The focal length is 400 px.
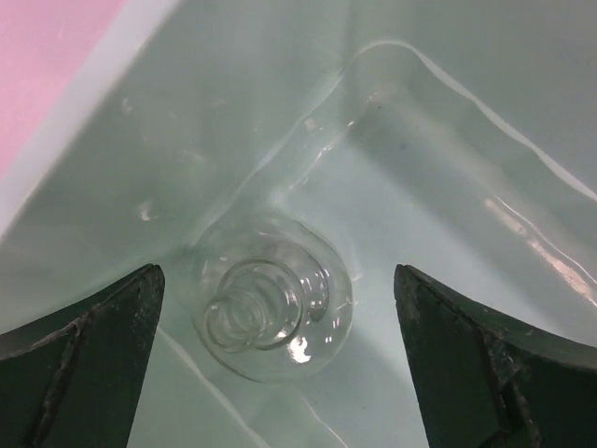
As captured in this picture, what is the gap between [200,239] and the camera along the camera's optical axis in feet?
0.723

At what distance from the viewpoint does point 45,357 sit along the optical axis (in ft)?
0.236

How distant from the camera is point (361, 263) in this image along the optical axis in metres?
0.218

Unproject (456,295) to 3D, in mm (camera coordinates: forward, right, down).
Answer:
(113, 43, 20)

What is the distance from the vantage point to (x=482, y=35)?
20.6cm

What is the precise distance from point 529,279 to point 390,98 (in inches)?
4.44

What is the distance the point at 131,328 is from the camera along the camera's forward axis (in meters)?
0.115

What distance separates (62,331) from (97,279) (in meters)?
0.087

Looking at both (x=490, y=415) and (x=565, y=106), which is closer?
(x=490, y=415)

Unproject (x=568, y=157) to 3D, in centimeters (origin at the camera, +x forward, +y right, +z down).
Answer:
(20.0, 13.0, -3.2)

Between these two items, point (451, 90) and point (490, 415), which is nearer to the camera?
point (490, 415)

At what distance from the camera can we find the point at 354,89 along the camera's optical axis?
0.216m

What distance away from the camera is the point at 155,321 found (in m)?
0.136

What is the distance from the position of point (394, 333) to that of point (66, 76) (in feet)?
0.821

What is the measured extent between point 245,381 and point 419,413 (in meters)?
0.097

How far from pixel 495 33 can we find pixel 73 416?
234mm

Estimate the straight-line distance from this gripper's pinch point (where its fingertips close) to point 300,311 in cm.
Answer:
7.6

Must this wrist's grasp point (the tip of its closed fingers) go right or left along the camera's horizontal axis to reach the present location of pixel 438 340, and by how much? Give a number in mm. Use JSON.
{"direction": "right", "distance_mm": 46}

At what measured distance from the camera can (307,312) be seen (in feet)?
0.719

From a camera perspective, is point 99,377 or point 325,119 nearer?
point 99,377

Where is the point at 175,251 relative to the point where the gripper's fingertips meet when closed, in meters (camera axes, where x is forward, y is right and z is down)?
(0.063, -0.057, -0.005)

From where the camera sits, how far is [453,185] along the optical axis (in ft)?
0.679

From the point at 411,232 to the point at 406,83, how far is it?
7.7 cm

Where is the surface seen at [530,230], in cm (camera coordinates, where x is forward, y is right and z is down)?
(20.0, 11.2, 0.3)

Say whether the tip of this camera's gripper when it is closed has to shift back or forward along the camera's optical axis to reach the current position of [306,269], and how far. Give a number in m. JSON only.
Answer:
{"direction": "forward", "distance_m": 0.070}
